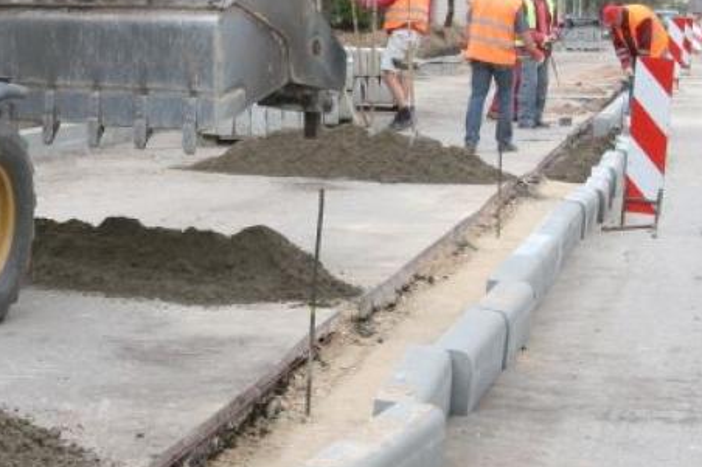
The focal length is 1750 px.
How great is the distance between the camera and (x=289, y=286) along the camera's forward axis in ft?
29.5

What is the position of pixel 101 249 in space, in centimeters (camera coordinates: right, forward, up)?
(-138, 968, -9)

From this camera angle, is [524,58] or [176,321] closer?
[176,321]

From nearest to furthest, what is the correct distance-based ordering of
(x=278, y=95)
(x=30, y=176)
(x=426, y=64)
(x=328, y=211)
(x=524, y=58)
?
(x=30, y=176)
(x=278, y=95)
(x=328, y=211)
(x=524, y=58)
(x=426, y=64)

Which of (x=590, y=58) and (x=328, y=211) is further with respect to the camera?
(x=590, y=58)

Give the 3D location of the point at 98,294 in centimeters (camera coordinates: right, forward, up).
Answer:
(-128, 884, -31)

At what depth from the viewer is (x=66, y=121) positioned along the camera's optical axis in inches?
362

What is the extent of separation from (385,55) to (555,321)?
10988mm

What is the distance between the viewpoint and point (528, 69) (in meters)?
21.1

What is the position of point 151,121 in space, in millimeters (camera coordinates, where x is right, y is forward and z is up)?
(-1020, 8918, 572)

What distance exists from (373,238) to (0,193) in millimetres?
3703

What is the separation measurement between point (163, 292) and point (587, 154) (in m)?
10.4

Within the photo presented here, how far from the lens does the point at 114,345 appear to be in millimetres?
7565

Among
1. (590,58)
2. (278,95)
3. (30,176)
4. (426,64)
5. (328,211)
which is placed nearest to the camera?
(30,176)

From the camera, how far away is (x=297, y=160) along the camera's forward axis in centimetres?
1522

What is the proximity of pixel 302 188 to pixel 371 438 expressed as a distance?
8.76 metres

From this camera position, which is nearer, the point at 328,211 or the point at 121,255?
the point at 121,255

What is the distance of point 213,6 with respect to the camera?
8.79m

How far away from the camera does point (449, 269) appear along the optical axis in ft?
35.6

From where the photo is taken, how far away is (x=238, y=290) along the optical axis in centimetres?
887

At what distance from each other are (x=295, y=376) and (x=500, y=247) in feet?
15.7

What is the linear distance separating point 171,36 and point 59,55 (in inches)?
27.9

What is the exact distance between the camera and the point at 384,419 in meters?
5.72
